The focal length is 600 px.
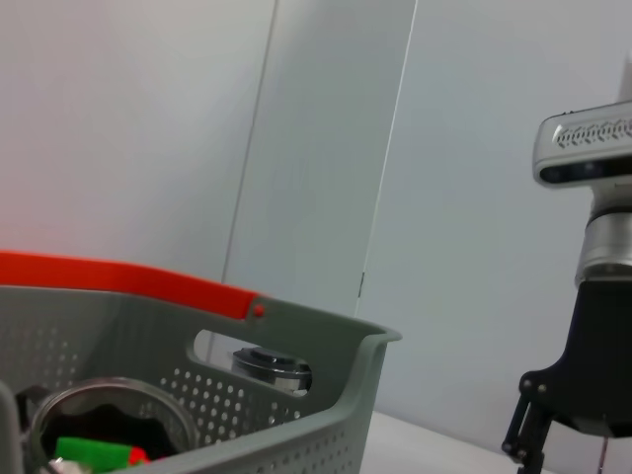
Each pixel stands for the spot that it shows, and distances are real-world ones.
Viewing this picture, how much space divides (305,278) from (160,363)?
371 mm

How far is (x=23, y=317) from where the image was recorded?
0.423m

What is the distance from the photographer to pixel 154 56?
0.525 meters

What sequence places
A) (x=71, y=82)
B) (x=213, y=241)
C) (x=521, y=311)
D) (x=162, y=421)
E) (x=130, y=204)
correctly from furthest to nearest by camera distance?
1. (x=521, y=311)
2. (x=213, y=241)
3. (x=130, y=204)
4. (x=71, y=82)
5. (x=162, y=421)

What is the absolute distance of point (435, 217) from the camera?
3.164 feet

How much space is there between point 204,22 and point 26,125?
21.6 centimetres

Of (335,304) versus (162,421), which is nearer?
(162,421)

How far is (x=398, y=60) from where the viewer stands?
1.003 meters

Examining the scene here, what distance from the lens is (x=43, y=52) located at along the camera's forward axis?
0.435 meters

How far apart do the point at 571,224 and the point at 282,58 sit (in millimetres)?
479

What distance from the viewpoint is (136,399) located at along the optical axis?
31.8 centimetres

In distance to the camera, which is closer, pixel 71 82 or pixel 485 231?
pixel 71 82

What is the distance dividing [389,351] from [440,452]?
20.0cm

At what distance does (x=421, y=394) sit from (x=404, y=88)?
500mm

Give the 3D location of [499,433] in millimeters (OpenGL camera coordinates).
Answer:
(274, -278, -880)

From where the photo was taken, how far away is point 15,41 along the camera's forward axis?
0.415 m

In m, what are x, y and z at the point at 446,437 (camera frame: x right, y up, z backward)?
(0.200, -0.288, -0.885)

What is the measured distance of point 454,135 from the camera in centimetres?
96.4

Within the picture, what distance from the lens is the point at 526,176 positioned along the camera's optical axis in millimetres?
908

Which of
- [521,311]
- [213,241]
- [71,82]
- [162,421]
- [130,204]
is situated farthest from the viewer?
[521,311]

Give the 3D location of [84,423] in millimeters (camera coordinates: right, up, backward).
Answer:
(-115, -93, -309)

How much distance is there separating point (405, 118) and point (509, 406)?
479 mm

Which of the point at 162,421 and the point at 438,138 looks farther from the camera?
the point at 438,138
